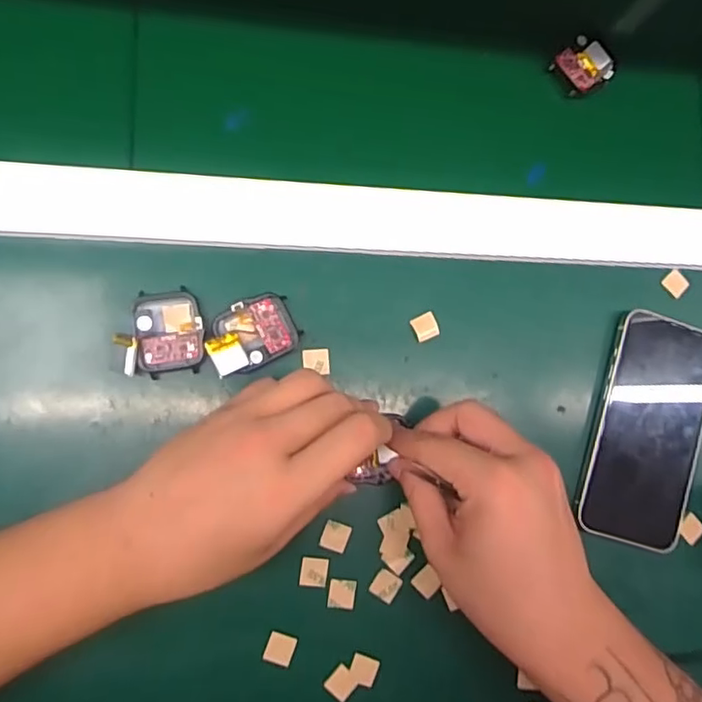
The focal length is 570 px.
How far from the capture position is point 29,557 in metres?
0.259

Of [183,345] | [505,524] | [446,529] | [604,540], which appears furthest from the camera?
[604,540]

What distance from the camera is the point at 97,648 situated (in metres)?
0.311

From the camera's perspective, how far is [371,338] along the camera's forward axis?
350 millimetres

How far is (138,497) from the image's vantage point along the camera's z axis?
0.271 meters

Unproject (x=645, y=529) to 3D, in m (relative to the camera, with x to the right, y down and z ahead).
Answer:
(0.189, 0.114, 0.367)

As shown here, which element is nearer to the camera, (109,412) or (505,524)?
(505,524)

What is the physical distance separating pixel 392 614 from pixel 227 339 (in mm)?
189

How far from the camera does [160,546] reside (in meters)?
0.260

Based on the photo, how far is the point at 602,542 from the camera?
1.179 feet

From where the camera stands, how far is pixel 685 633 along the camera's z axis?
0.374 meters

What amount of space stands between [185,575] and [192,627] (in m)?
0.075

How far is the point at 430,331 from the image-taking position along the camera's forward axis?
0.355m

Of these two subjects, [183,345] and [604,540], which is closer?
[183,345]

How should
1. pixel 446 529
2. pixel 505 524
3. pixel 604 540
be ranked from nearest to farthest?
pixel 505 524
pixel 446 529
pixel 604 540

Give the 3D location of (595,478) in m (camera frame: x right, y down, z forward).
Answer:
(0.153, 0.080, 0.359)

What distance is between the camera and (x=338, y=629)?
336 millimetres

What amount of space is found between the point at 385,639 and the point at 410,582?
0.118 ft

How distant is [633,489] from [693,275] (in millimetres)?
152

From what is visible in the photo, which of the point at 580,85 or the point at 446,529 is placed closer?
the point at 446,529

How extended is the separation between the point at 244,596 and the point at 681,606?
28.2 centimetres

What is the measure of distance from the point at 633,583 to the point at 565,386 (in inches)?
5.16

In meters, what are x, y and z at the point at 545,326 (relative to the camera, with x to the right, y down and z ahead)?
(0.127, -0.016, 0.373)
